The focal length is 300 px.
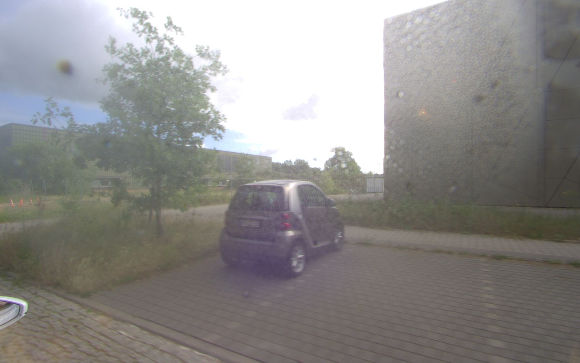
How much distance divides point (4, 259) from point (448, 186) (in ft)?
54.1

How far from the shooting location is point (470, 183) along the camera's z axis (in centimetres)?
1447

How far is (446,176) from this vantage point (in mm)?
15019

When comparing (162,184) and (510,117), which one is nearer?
(162,184)

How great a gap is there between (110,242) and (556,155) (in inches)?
662

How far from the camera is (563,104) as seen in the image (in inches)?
501

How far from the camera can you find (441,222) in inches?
336

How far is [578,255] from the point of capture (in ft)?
19.0

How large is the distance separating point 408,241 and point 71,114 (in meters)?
7.86

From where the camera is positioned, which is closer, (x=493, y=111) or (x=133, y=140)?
(x=133, y=140)

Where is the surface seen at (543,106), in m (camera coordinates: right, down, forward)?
(11.11, -3.41, 13.02)

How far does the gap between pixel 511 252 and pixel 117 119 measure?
8.54 meters

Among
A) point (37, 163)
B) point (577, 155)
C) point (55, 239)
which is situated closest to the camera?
point (55, 239)

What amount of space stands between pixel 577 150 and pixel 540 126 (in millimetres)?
1632

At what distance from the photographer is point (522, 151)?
13.4 metres

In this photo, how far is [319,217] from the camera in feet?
18.5

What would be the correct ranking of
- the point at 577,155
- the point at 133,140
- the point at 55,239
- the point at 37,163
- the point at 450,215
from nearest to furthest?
the point at 133,140 < the point at 55,239 < the point at 450,215 < the point at 577,155 < the point at 37,163

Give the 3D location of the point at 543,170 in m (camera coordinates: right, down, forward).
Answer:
(11.13, -0.72, 13.04)

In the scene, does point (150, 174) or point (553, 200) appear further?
point (553, 200)

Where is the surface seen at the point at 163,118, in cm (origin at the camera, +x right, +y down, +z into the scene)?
(-293, -153, 685)

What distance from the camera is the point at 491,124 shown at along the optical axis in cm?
1404

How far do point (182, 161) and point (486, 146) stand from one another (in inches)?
551

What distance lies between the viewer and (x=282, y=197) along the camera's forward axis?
4.94 meters
